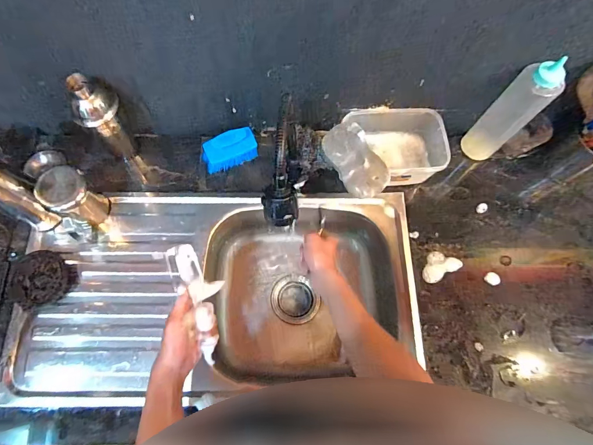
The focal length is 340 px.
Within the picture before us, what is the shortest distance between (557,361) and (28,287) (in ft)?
3.17

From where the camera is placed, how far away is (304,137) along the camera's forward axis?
719 millimetres

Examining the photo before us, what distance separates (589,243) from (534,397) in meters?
0.34

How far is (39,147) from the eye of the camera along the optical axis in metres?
0.72

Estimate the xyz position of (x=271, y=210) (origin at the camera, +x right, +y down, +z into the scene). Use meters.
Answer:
(-0.035, -0.016, 0.458)

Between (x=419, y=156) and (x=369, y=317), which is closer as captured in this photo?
(x=369, y=317)

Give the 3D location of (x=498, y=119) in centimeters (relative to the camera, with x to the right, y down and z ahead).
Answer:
(38.5, -19.7, 69.5)

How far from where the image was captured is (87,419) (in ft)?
1.77

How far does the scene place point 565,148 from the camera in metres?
0.75

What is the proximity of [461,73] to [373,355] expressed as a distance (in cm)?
52.0

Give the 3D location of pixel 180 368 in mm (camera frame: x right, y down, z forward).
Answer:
(-164, 204, 463)

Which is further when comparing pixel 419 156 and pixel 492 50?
pixel 419 156

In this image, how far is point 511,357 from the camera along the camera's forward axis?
635mm

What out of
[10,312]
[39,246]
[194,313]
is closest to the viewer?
[194,313]

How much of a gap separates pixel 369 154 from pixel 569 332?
20.11 inches

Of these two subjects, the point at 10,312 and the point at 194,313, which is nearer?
the point at 194,313

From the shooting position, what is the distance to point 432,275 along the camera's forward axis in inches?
26.85

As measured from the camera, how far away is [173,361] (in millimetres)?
456

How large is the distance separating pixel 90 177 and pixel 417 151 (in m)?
0.70

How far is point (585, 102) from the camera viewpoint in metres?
0.64

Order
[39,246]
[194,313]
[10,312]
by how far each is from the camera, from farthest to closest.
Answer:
[39,246], [10,312], [194,313]

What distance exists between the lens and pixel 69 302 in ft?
1.97

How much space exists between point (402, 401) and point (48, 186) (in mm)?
653
